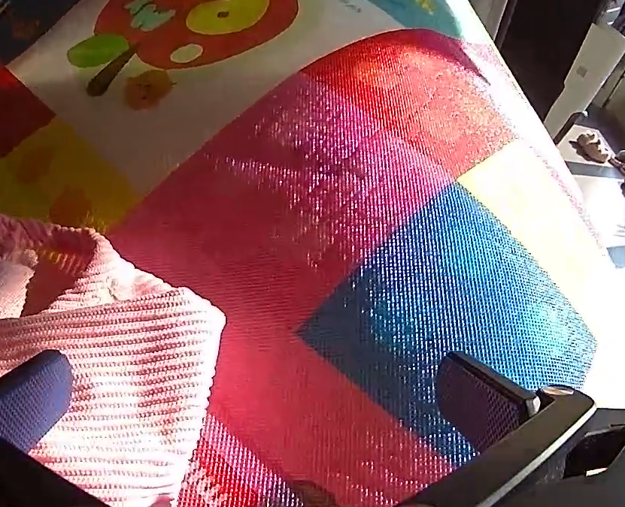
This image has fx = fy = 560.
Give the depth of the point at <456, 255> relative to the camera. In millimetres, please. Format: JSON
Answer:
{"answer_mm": 211}
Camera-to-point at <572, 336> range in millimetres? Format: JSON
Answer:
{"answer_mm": 208}
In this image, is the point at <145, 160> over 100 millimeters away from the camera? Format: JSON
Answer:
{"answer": true}
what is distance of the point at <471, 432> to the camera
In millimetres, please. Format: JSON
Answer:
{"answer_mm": 116}
